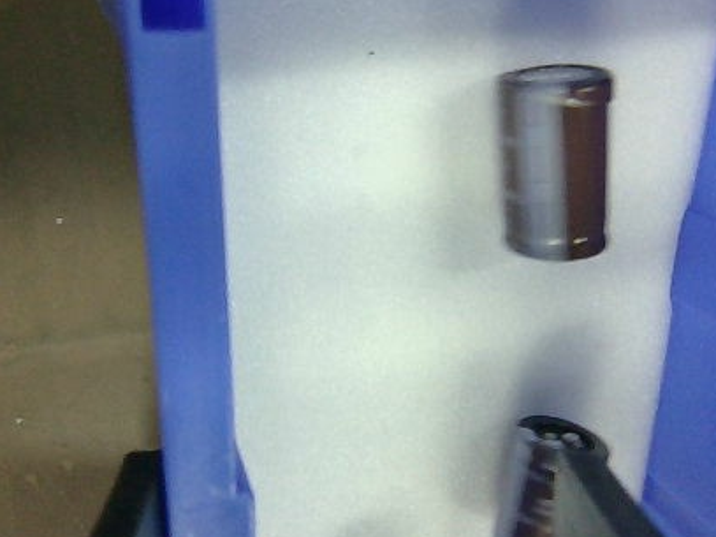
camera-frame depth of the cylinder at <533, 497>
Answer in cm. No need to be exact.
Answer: 30
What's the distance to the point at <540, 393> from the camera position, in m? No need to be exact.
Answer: 0.32
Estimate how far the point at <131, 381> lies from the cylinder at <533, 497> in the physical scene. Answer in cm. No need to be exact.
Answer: 15
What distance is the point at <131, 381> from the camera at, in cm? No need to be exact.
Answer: 29
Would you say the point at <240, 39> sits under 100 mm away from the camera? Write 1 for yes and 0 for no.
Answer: 0
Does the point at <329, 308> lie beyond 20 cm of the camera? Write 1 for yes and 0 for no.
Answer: 1
